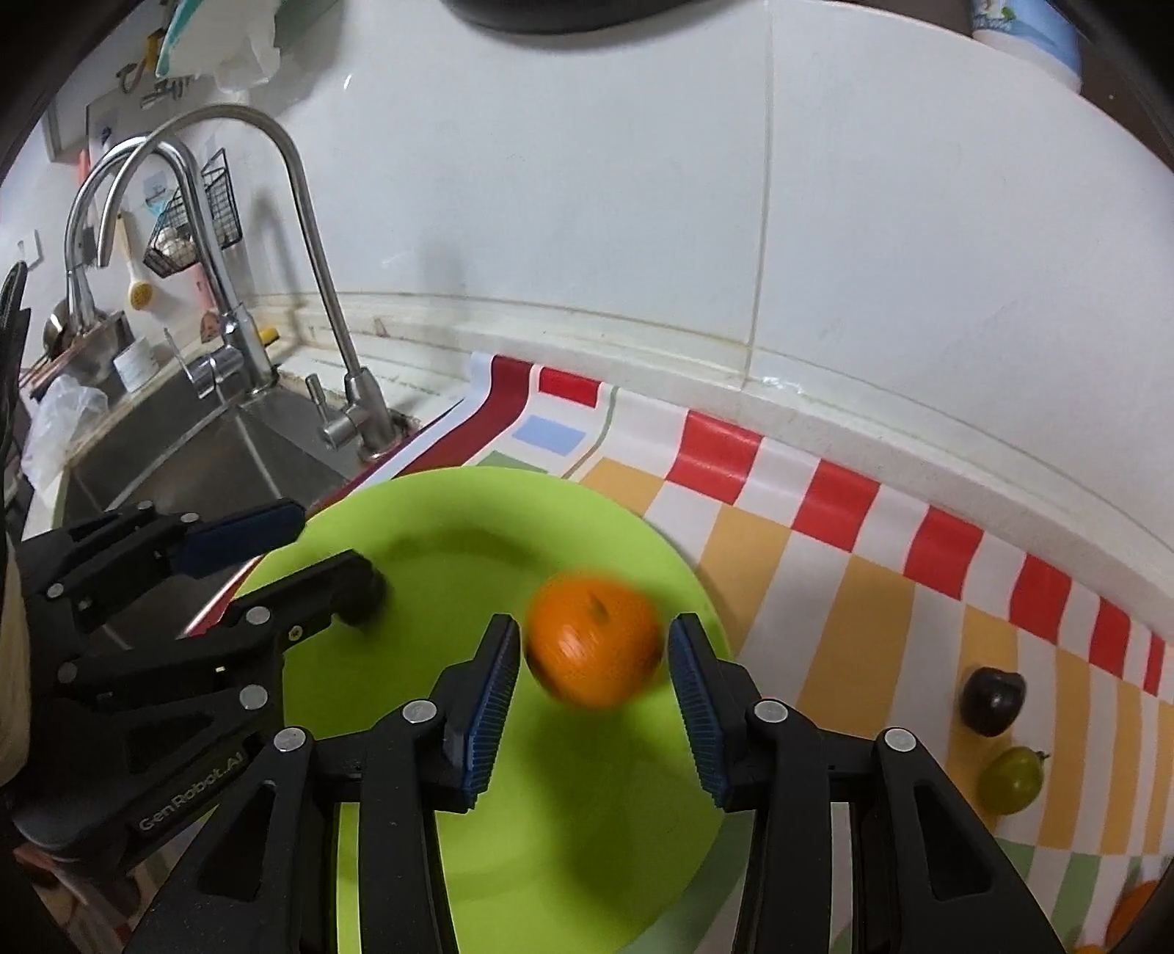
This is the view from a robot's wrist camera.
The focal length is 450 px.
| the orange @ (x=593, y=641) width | 35 millimetres. |
